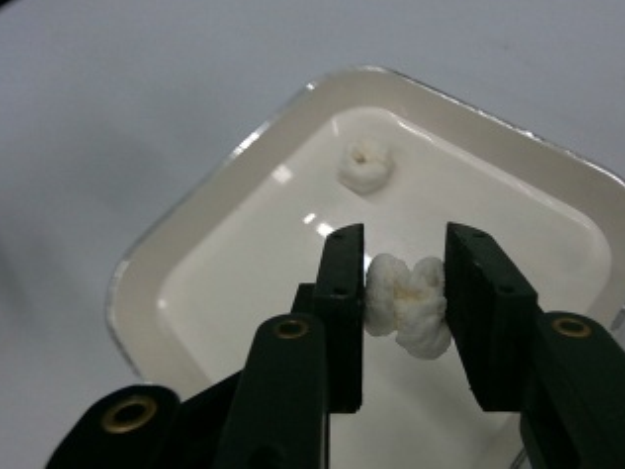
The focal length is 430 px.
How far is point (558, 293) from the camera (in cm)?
13.8
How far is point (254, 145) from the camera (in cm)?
18.3
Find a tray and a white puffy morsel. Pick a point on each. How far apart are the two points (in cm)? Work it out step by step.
Tray: at (208, 276), depth ≈ 17.4 cm
White puffy morsel: at (364, 167), depth ≈ 16.7 cm
Gap across the image ≈ 7.7 cm
Depth gap = 17.4 − 16.7 = 0.7 cm
Distance = √(gap across the image² + depth gap²) = √(7.7² + 0.7²) = 7.7 cm
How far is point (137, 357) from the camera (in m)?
0.15
